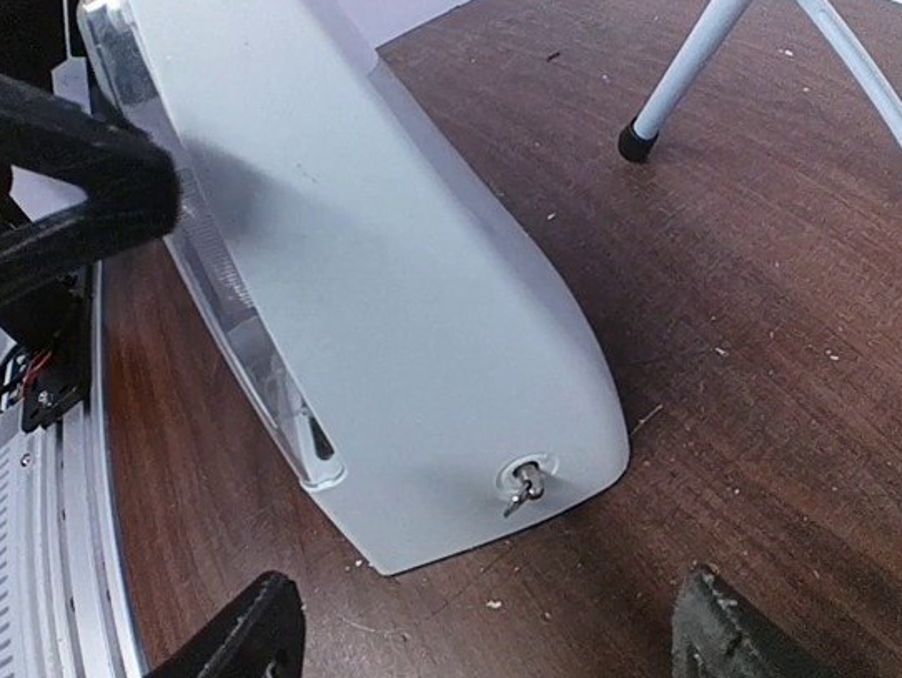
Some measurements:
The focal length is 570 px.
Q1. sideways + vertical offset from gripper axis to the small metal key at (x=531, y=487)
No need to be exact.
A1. 0.02 m right, 0.04 m down.

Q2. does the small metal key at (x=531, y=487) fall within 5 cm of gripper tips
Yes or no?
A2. No.

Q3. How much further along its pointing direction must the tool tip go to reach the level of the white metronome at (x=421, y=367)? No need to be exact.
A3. Approximately 0.06 m.

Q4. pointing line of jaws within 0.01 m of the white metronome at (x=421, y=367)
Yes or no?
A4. No.

